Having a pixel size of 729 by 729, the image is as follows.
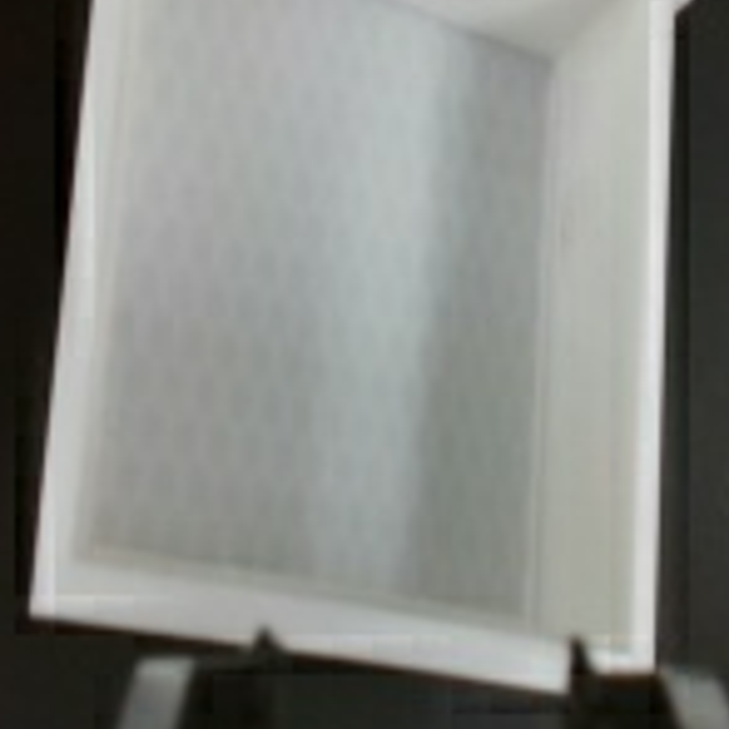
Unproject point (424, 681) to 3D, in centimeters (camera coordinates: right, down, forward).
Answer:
(1.3, 3.9, 17.2)

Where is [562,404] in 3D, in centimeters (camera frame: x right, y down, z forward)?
(4.3, 0.5, 17.0)

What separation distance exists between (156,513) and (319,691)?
0.040 meters

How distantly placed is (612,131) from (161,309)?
3.68 inches

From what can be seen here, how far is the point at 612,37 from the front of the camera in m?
0.160

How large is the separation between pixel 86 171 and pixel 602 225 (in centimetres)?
9.9

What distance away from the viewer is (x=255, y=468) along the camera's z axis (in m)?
0.161

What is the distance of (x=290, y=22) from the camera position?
16.7cm

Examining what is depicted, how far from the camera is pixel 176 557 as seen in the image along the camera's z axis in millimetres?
156

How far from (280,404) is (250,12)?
0.047 meters

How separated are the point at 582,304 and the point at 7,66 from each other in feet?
0.391

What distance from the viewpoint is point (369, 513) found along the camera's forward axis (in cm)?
16.7

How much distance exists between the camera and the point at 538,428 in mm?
178

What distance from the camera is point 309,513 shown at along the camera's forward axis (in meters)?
0.163

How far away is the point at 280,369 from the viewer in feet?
0.535

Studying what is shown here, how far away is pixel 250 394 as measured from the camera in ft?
0.529

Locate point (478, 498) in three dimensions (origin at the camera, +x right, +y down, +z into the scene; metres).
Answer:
(0.025, 0.017, 0.174)

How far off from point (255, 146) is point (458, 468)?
2.33 inches
